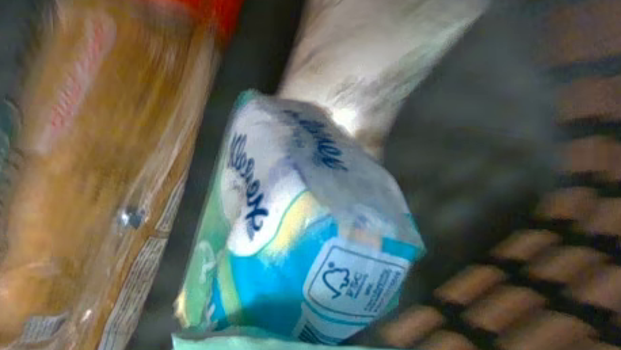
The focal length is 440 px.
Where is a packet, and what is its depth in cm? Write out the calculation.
Pixel: (140, 19)
Edges: (4, 167), (171, 221)
Size in the image = √((171 − 4)² + (221 − 167)²) = 176 px
Real size ≈ 6.2 cm
Distance from the camera = focal length × real size / size in the image = 440 × 6.2 / 176 = 15.5 cm
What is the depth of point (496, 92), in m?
0.22
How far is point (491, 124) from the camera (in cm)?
22.4
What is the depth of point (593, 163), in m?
0.20
